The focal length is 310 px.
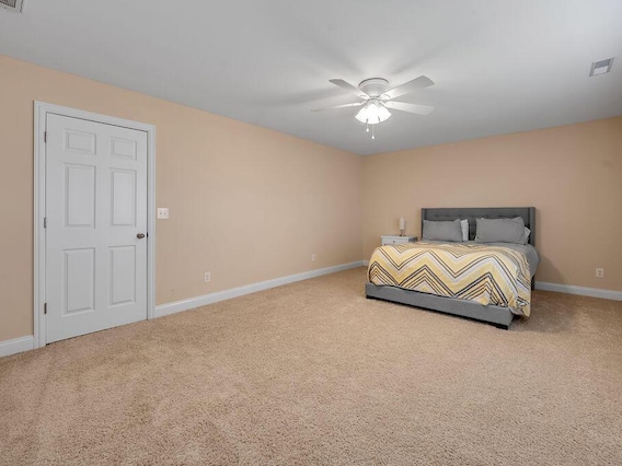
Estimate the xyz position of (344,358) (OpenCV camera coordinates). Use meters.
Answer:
(0.25, 0.95, 2.33)

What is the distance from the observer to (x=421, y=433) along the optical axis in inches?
60.0

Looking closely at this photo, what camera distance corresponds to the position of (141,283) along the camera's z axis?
323 cm

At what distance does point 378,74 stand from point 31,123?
297cm

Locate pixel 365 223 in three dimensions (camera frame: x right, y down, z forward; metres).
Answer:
(1.14, -0.19, 6.47)

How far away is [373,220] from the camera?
20.8 ft

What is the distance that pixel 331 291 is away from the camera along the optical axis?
14.3 feet

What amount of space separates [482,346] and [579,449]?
114cm

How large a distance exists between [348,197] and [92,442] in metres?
5.30

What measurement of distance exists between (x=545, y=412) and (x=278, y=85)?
10.5 feet

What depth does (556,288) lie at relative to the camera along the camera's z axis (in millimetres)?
4358

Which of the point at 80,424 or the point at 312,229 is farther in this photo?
the point at 312,229

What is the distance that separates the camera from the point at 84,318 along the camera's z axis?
286cm

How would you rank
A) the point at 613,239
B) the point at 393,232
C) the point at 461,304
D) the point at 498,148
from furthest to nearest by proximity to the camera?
the point at 393,232 > the point at 498,148 > the point at 613,239 > the point at 461,304

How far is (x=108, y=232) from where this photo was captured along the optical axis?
300 cm

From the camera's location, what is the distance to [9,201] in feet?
8.10

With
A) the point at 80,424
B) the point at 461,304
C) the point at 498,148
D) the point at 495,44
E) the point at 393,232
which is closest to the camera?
the point at 80,424

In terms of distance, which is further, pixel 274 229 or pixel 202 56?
pixel 274 229

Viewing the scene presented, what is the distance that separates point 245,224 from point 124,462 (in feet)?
10.1

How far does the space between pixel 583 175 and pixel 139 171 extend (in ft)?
18.3

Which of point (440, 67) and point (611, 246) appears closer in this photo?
point (440, 67)

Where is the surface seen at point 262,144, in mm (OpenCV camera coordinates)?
(-700, -1265, 4417)

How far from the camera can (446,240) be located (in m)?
4.86
